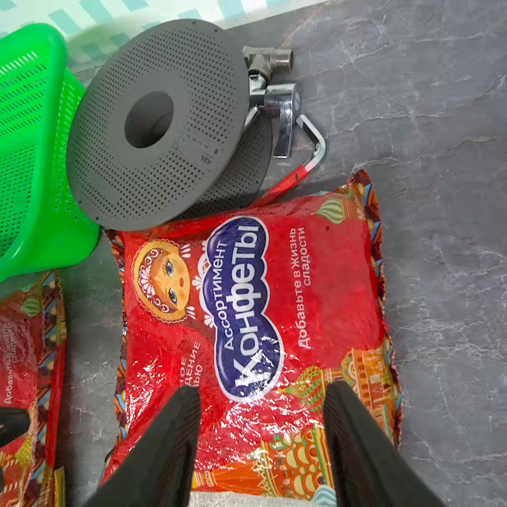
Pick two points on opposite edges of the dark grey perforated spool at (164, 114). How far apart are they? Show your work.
Real size ~ 19.7 cm
Endpoints: (95, 219), (221, 30)
Size in pixels = sqrt((221 - 95)**2 + (219 - 30)**2) = 227 px
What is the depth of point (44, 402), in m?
0.279
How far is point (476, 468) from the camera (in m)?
0.183
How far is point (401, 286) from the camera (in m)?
0.222
